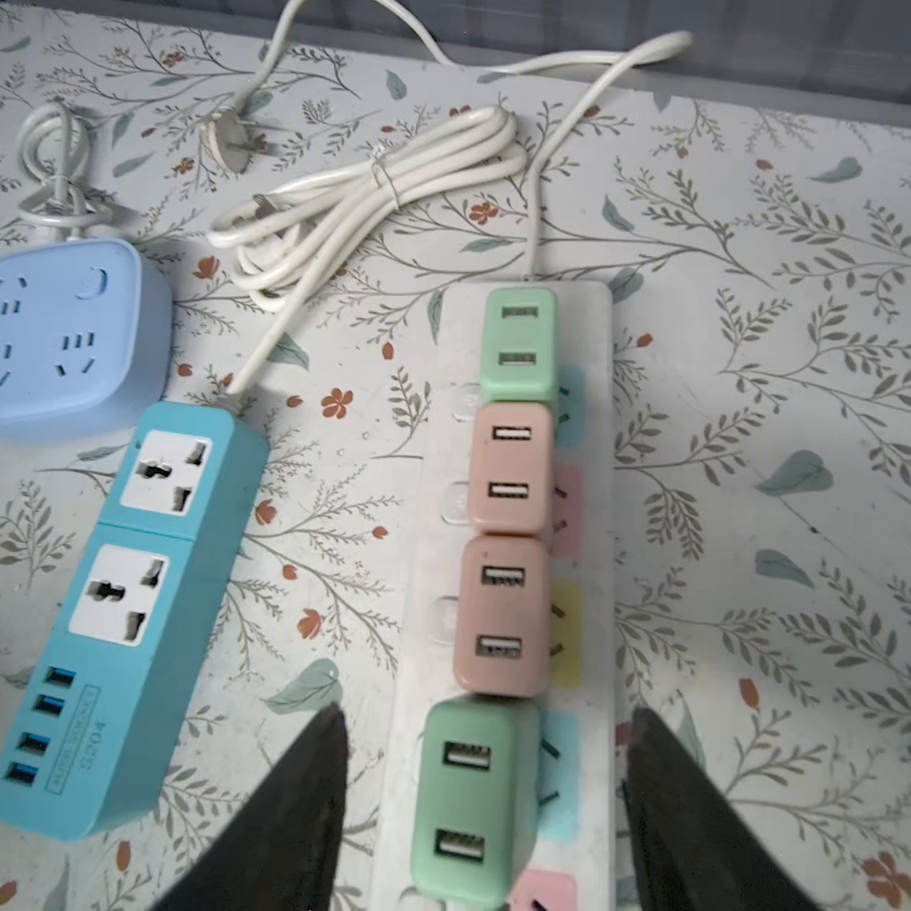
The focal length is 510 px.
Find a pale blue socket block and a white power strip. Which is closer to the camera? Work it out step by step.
Pale blue socket block: at (52, 338), depth ~ 25.6 cm
White power strip: at (590, 536), depth ~ 19.4 cm
Compare the depths: 19.4 < 25.6
Answer: white power strip
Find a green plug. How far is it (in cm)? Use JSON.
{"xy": [474, 805], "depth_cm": 12.9}
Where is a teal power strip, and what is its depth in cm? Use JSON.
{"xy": [140, 616], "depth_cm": 20.8}
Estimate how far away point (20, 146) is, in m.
0.358
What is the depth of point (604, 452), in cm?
20.5
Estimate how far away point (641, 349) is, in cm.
25.2
